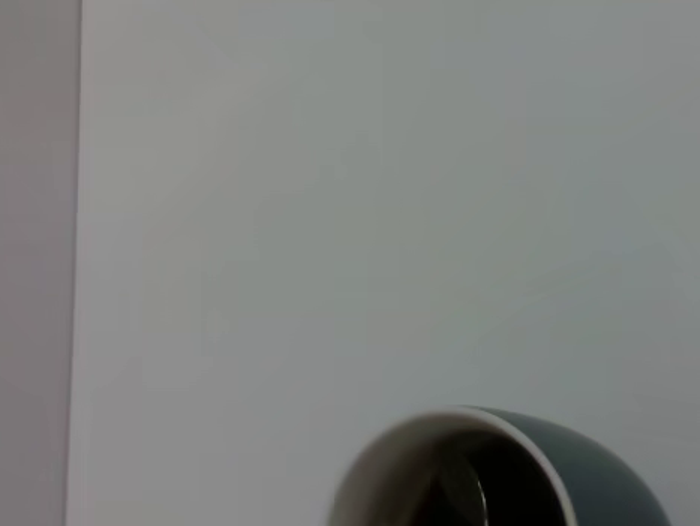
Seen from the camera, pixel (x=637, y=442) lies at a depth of 314mm.
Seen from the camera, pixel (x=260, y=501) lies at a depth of 395mm.
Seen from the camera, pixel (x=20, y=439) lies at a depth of 451mm.
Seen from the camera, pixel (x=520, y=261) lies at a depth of 360mm.
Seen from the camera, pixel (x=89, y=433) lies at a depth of 468mm.
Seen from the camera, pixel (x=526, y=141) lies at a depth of 376mm.
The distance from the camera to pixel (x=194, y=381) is 437mm.
